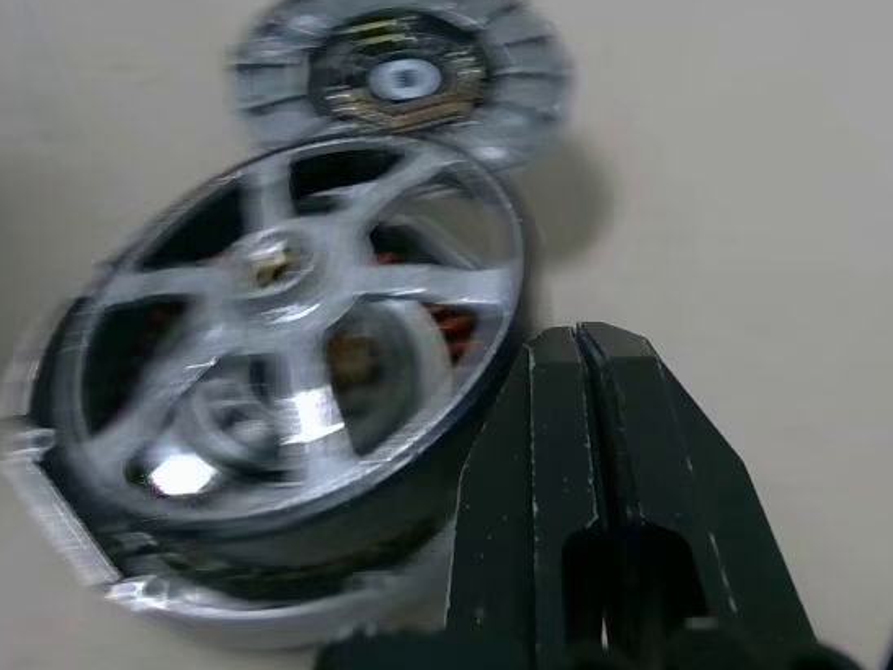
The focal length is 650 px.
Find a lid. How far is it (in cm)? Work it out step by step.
Location: (405, 48)
Opposite edges: (238, 46), (568, 73)
Apparent size = √((568 − 238)² + (73 − 46)²) = 331 px
True size ≈ 9.5 cm
Depth = focal length × true size / apparent size = 650 × 9.5 / 331 = 18.7 cm
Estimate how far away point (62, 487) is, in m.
0.103
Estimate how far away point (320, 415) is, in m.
0.103
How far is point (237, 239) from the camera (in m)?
0.121
